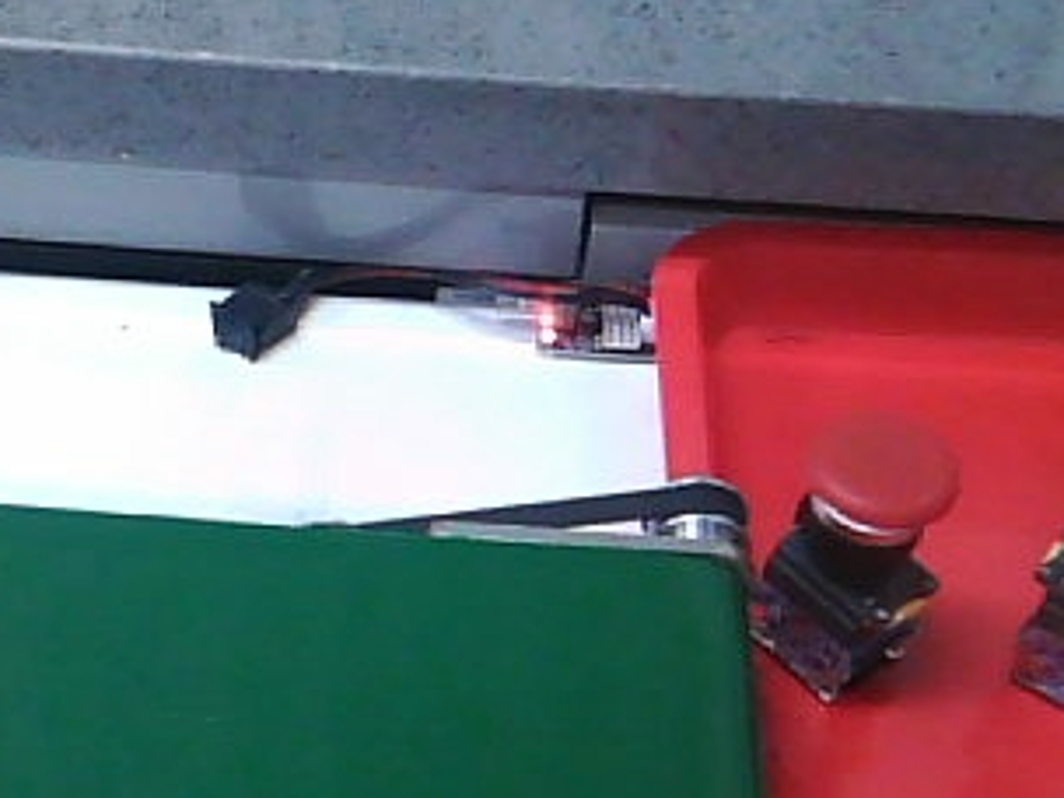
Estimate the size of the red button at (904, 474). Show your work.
True size ≈ 3.5 cm
Endpoints: (810, 474), (957, 474)
Apparent size = 957 - 810 = 147 px
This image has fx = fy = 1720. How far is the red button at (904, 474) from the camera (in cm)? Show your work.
Distance from the camera = focal length * true size / apparent size = 1720 * 3.5 / 147 = 41.0 cm
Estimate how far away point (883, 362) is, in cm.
56.9
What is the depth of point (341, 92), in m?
0.525
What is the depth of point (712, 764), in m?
0.378
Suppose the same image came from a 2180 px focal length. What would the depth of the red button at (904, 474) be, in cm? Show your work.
Distance from the camera = focal length * true size / apparent size = 2180 * 3.5 / 147 = 51.9 cm
